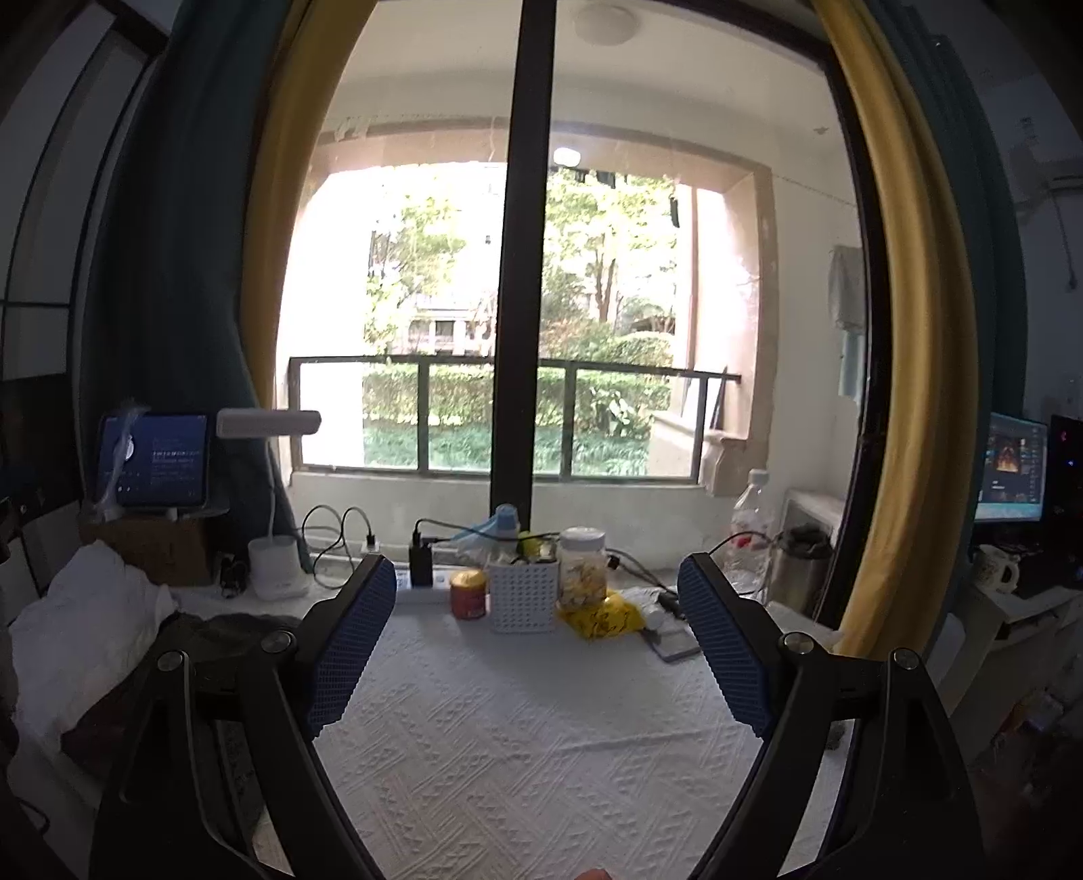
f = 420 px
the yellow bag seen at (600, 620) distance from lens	53.2 cm
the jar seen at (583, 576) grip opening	6.7 cm
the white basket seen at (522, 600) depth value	54.7 cm
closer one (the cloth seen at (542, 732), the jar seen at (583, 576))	the cloth
